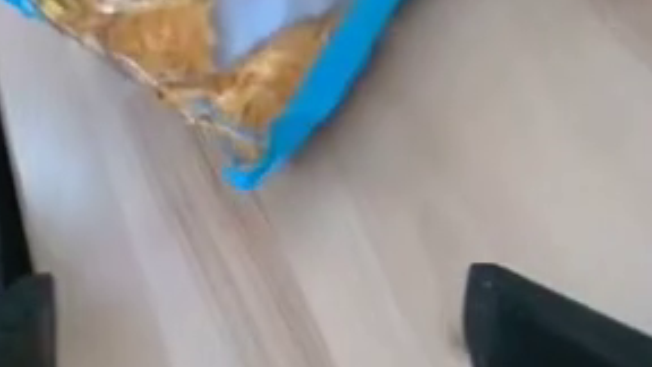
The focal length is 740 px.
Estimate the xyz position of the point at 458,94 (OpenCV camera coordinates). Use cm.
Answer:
(3.0, -2.1, 18.3)

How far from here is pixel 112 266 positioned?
0.229 metres

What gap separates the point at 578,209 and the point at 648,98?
1.02 inches

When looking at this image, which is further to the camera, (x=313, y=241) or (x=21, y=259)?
(x=21, y=259)

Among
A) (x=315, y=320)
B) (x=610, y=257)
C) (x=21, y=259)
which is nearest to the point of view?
(x=610, y=257)

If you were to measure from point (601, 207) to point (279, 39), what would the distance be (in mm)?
81

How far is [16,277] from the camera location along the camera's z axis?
254mm

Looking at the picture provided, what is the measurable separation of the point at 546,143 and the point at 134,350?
12.5 centimetres

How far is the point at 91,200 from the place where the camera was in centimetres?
24.7

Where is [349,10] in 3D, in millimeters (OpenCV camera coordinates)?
(5, -42, 183)

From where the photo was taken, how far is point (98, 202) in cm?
24.4

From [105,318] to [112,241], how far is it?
0.026m

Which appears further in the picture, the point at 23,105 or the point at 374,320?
the point at 23,105

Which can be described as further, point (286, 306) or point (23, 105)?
point (23, 105)

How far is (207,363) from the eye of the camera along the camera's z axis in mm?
196

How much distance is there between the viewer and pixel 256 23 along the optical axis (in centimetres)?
18.4

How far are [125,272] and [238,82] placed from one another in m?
0.079

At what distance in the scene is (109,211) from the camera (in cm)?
23.9

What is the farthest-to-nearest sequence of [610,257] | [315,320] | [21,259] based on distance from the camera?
[21,259] → [315,320] → [610,257]

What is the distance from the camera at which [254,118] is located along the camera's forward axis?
183 mm

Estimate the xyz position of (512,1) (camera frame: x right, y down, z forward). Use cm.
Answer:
(4.3, -4.3, 18.4)

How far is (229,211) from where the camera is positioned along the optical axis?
0.209m

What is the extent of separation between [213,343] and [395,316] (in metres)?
0.053
